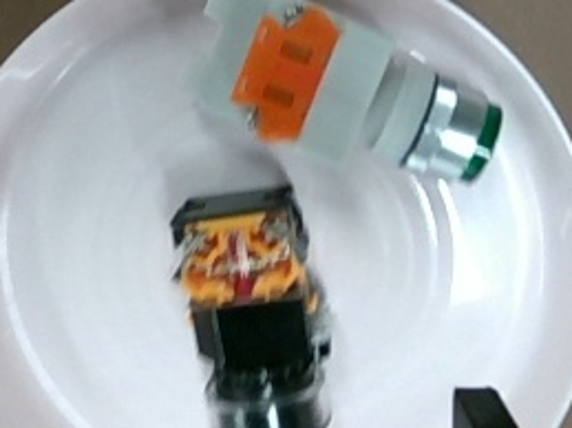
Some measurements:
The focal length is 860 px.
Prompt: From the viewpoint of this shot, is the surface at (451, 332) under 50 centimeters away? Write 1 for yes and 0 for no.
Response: 1

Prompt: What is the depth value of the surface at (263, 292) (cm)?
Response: 22.9 centimeters from the camera.

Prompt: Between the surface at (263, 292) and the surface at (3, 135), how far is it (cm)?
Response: Roughly 8.5 centimeters in a straight line.

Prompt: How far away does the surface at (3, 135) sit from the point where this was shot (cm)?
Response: Its depth is about 23.7 centimeters.

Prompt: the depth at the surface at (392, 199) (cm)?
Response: About 24.5 centimeters from the camera.

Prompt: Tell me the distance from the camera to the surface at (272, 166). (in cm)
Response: About 24.5 centimeters from the camera.

